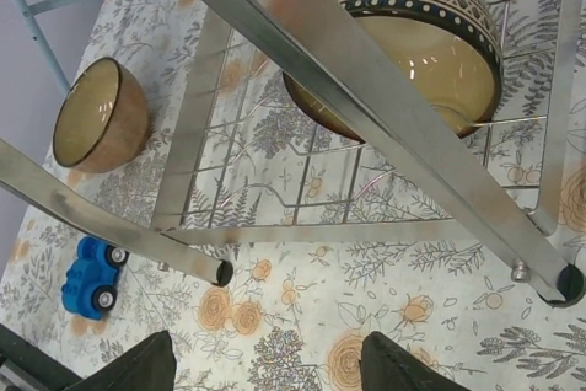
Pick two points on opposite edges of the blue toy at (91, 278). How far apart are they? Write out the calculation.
Actual span ~ 5.0 cm
Edges: (68, 270), (115, 286)
Span in the image = sqrt((115 - 68)**2 + (286 - 270)**2) = 50 px
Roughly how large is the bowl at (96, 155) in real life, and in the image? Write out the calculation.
Actual span ~ 11.4 cm
Edges: (81, 170), (130, 72)
Span in the image = sqrt((130 - 81)**2 + (170 - 72)**2) = 110 px
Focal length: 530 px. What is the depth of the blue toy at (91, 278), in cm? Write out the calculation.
Distance = focal length * actual span / span in the image = 530 * 5.0 / 50 = 53.0 cm
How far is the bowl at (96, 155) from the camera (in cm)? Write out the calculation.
Distance = focal length * actual span / span in the image = 530 * 11.4 / 110 = 54.9 cm
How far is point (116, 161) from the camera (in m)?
0.581
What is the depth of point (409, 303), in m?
0.334
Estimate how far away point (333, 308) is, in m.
0.372
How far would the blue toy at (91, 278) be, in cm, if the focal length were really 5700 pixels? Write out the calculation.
Distance = focal length * actual span / span in the image = 5700 * 5.0 / 50 = 570.0 cm
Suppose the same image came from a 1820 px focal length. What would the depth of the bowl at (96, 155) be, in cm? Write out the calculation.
Distance = focal length * actual span / span in the image = 1820 * 11.4 / 110 = 188.6 cm
